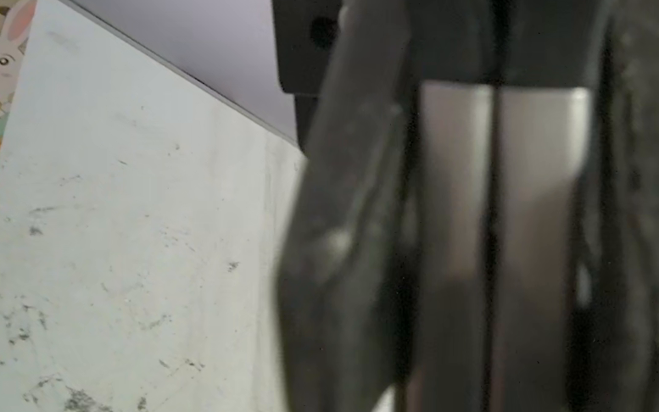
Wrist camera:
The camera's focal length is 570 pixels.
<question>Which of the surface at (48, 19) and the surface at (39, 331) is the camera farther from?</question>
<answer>The surface at (48, 19).</answer>
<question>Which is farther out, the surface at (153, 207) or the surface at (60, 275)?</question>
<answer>The surface at (153, 207).</answer>
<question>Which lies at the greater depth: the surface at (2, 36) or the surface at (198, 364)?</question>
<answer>The surface at (198, 364).</answer>
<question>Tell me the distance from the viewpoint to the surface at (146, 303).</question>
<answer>19.7 inches.</answer>
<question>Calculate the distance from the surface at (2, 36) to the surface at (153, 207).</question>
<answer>10.7 inches.</answer>
